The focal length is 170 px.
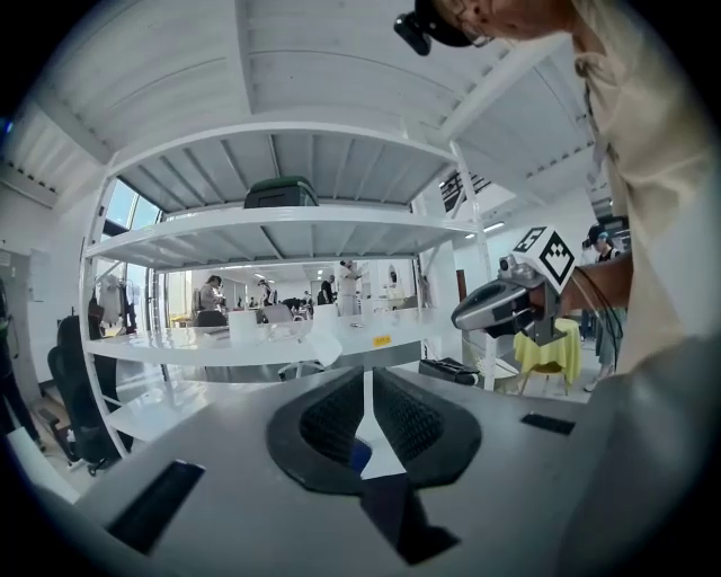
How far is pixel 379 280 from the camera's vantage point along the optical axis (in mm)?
4568

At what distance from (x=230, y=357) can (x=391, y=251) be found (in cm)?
105.9

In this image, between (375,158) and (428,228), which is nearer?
(428,228)

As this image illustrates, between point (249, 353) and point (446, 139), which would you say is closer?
point (249, 353)

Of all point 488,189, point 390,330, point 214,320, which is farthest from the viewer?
point 488,189

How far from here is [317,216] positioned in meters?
0.50

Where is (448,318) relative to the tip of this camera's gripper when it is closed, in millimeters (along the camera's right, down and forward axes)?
(385, 92, 614)

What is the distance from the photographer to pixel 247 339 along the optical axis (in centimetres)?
50.8

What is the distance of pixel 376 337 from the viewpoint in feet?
1.72

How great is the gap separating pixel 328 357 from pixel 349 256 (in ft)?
2.59

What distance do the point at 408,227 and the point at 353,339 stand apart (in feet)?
1.49

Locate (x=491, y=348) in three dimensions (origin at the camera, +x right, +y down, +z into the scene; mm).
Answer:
(625, 303, 685)

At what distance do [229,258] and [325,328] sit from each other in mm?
840

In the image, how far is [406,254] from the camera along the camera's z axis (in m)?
1.24

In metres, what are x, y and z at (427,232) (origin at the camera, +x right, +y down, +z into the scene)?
(0.288, -0.243, 0.715)

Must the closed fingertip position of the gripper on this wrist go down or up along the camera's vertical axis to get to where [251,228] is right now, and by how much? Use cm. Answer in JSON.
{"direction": "up", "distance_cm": 26.6}

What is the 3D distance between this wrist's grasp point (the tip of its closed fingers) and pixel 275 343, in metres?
0.47

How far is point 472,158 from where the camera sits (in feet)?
5.21

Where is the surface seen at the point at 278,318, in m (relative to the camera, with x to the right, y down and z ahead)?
(-0.996, 0.374, 1.869)

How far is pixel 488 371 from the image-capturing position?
681mm

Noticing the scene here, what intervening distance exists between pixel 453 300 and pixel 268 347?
3.927ft

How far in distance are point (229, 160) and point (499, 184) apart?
3.02 meters

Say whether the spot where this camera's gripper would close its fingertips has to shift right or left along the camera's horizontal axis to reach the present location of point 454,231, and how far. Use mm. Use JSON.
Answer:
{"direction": "right", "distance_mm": 400}

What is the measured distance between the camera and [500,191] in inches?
107.21

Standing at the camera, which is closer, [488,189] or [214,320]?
[214,320]

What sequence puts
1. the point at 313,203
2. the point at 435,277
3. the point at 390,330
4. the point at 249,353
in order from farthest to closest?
the point at 435,277 → the point at 313,203 → the point at 390,330 → the point at 249,353

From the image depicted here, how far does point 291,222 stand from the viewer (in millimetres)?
483
